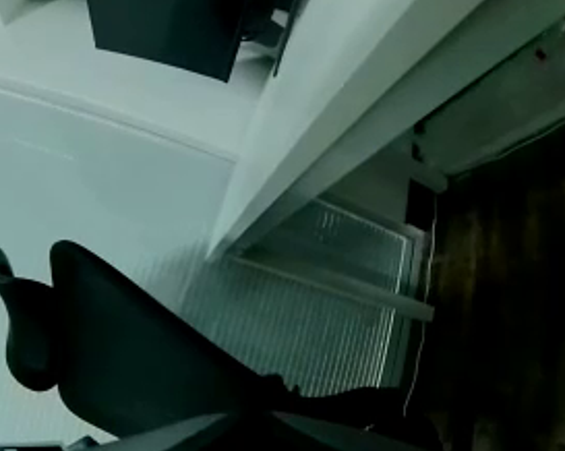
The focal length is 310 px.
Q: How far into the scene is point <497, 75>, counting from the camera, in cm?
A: I'd estimate 102.8 cm.
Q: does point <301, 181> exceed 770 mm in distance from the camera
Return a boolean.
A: False
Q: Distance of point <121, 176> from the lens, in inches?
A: Roughly 35.5 in.
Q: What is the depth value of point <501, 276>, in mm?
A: About 857 mm.
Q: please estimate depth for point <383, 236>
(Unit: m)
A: Its depth is about 1.238 m.
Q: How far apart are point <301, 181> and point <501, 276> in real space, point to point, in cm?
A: Just about 85.3 cm.
